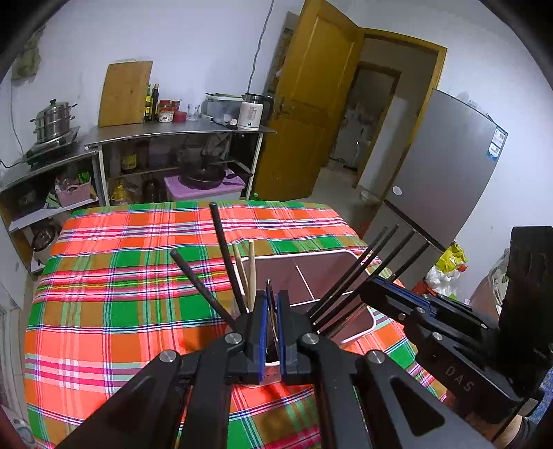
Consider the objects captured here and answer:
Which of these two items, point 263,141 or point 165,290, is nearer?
point 165,290

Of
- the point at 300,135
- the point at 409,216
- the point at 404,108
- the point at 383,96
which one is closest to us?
the point at 409,216

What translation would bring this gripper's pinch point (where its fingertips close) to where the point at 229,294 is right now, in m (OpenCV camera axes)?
(-0.068, 0.046, 0.180)

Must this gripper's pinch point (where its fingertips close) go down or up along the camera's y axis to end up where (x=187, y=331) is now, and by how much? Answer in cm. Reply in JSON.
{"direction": "down", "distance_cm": 8.6}

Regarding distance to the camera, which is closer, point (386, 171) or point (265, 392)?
point (265, 392)

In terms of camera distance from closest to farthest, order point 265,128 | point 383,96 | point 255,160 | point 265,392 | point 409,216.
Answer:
point 265,392 < point 409,216 < point 265,128 < point 255,160 < point 383,96

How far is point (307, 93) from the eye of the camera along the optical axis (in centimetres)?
136.1

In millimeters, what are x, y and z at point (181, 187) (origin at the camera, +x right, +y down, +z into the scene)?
(-604, -352, 1266)

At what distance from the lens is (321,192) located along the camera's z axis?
253.7 centimetres

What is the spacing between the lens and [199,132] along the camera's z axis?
3.328ft

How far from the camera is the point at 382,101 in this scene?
252.5 centimetres

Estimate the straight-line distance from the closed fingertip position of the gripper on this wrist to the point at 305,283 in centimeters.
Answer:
9.9

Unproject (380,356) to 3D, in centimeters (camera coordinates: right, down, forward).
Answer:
(3.8, 4.2, 6.2)

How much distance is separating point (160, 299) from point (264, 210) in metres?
0.349

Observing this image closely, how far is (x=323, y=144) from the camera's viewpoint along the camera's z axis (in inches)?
74.87

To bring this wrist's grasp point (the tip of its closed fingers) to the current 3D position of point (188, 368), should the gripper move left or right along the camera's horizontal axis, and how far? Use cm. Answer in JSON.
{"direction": "left", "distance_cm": 3.1}

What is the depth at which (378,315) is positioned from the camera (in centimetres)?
35.4

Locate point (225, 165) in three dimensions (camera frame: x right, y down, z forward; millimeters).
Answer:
(-381, -597, 1565)

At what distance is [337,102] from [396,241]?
1392mm

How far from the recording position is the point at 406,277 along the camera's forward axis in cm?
113.0

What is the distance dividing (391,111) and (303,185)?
1784 millimetres

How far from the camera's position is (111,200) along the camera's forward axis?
3.394 feet

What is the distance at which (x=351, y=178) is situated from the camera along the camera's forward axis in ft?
11.013

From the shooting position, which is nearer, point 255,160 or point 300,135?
point 255,160

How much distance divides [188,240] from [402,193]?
3.746 ft

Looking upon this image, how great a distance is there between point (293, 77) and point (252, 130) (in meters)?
0.557

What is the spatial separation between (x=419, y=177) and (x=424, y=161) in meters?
0.099
